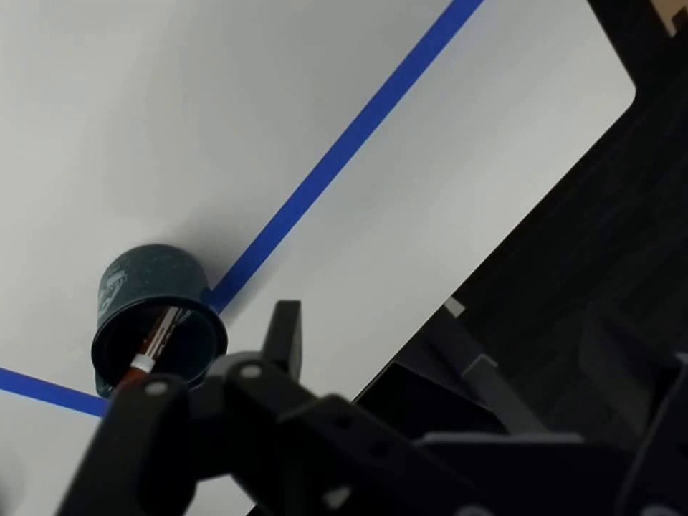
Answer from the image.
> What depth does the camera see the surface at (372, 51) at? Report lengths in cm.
45.9 cm
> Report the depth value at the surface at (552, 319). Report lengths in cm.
193.5 cm
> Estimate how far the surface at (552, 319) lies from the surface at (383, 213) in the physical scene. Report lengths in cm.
159.2 cm
